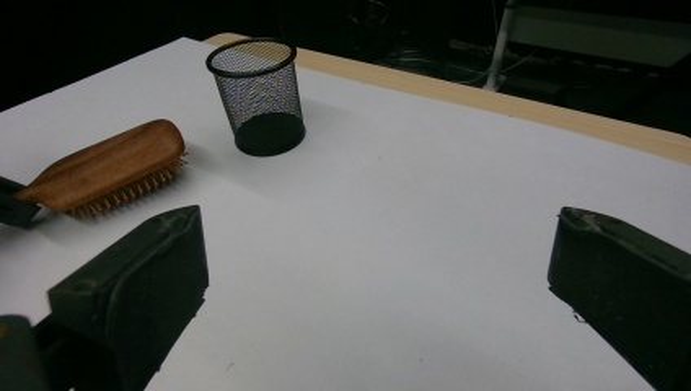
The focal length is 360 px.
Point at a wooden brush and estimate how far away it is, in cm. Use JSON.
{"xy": [108, 175], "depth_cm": 32.2}
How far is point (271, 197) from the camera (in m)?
0.344
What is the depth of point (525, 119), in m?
0.411
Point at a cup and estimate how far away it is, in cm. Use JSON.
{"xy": [277, 131], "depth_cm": 37.4}
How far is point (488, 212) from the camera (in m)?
0.315
